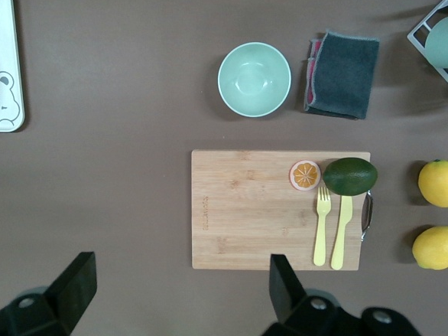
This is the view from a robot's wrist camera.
In a straight line, how far is the orange slice from the fingertips? Round it. Say it as you would aloud.
forty-three centimetres

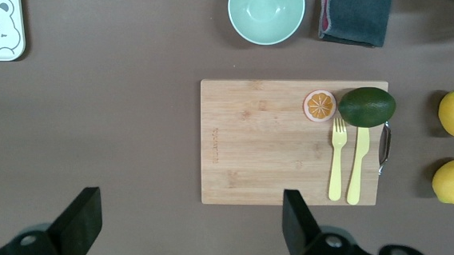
In a straight line, how far is the cutting board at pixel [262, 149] from the fingertips? Round it. Say it as you would aloud.
forty-two centimetres

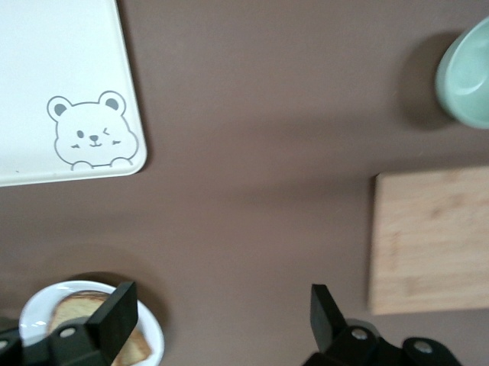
In a straight line, how far is the wooden cutting board at pixel [430, 263] from the fingertips? Round it. Say it as you would aloud.
forty-one centimetres

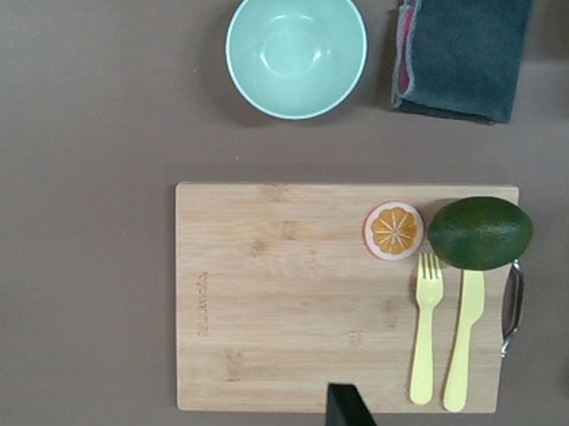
In a straight line, how far is the fork at pixel [427, 270] from the fingertips? Round it. Say it as you would aloud.
forty-five centimetres

